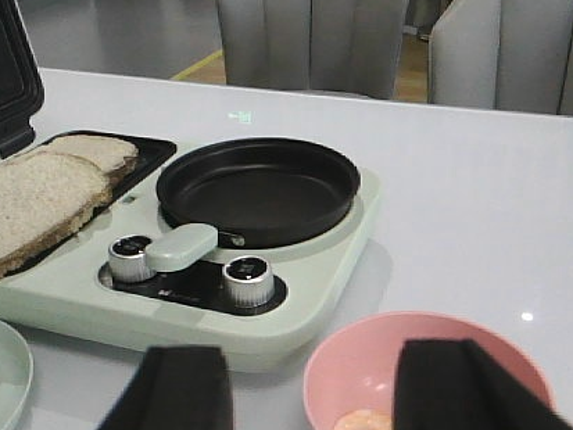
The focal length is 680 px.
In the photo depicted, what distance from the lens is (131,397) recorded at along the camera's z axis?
0.296 ft

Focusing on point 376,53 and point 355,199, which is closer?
point 355,199

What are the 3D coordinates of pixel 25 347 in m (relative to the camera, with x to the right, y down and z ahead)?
(-0.173, 0.088, 0.459)

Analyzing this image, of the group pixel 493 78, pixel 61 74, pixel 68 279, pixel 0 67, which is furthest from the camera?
pixel 493 78

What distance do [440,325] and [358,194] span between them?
0.563ft

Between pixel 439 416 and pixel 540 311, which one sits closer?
pixel 439 416

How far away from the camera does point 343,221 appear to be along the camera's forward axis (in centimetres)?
52.1

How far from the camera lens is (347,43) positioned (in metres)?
1.78

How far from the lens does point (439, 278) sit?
1.833ft

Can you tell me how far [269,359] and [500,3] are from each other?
1.04 m

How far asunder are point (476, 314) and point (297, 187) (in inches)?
7.07

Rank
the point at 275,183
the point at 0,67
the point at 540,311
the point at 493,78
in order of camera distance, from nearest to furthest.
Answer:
the point at 540,311 → the point at 275,183 → the point at 0,67 → the point at 493,78

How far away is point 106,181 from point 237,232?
127 mm

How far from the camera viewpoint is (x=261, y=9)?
5.786ft

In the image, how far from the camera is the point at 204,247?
436 mm

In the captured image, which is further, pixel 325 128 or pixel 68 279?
pixel 325 128

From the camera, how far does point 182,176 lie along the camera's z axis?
1.904ft

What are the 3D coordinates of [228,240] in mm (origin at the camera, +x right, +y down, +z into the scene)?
(-42, 18, 490)

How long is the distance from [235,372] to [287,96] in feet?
1.84

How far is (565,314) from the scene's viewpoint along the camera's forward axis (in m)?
0.52

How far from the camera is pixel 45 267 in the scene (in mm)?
480

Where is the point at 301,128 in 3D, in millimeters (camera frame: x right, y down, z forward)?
(19, -108, 851)

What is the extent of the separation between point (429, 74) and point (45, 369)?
968 mm
